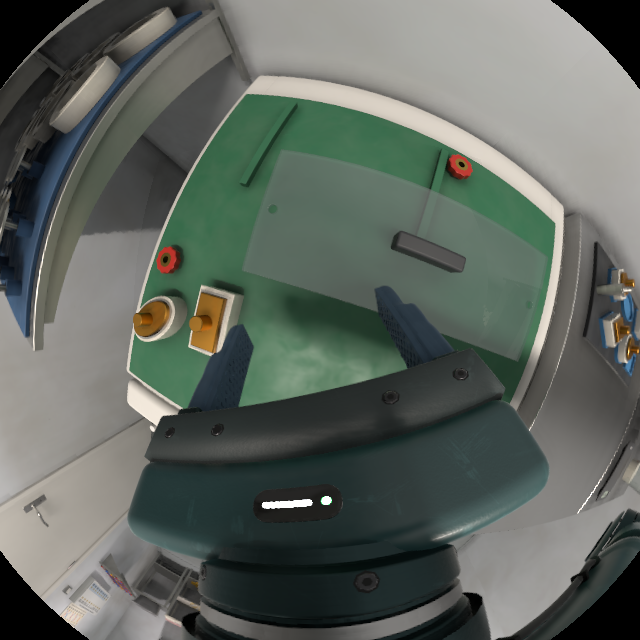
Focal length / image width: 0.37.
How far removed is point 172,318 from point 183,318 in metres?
0.020

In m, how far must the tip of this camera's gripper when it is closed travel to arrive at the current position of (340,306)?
0.087

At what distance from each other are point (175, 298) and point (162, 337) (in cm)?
4.8

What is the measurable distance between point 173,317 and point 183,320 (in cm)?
2.2

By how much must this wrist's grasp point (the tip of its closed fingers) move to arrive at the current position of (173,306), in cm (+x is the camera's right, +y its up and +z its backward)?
(-14.9, 1.4, -6.7)

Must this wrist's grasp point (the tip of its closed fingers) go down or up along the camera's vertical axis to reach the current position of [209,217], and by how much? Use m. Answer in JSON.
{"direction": "up", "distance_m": 0.118}

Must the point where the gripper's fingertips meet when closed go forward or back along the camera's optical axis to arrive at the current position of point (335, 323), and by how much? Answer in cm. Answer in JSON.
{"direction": "forward", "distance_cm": 8.4}

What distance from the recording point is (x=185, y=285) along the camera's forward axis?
0.800 ft

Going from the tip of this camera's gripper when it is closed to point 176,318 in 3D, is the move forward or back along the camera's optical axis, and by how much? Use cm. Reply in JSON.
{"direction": "forward", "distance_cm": 7.3}

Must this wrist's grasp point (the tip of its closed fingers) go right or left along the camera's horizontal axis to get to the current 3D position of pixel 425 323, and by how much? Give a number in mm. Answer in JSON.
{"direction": "right", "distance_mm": 53}

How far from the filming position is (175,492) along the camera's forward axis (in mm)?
42

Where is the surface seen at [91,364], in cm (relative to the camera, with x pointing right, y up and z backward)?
(-92.3, -18.0, -63.1)

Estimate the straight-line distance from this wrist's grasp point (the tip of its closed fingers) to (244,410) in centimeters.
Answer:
9.3

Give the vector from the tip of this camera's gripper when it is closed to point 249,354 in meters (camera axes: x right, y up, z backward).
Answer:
(-0.039, -0.023, 0.006)

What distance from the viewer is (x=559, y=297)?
0.235m

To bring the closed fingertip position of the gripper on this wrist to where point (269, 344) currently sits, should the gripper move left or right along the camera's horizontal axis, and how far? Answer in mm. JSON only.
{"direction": "left", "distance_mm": 46}

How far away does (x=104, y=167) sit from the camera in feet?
0.451

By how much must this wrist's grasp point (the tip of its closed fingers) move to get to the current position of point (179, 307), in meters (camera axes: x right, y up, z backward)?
(-0.148, 0.013, -0.076)

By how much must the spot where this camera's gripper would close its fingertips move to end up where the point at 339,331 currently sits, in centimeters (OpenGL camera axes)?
(2.5, -1.2, -8.4)

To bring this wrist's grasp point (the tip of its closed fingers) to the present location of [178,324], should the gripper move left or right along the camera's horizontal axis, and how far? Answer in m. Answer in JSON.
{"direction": "left", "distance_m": 0.154}
